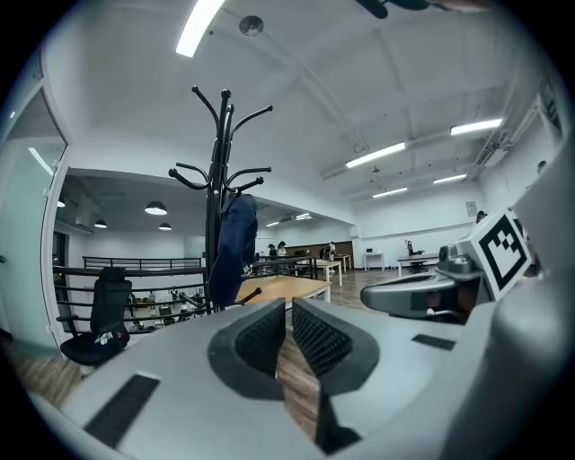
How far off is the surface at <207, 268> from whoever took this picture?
Around 0.319 m.
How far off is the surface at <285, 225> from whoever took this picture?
Around 5.390 m.
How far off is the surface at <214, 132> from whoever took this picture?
Around 1.782 m.
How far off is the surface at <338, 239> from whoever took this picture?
Around 5.620 m.
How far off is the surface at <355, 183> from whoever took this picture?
Around 4.142 m.
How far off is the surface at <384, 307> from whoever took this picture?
Around 0.115 m.
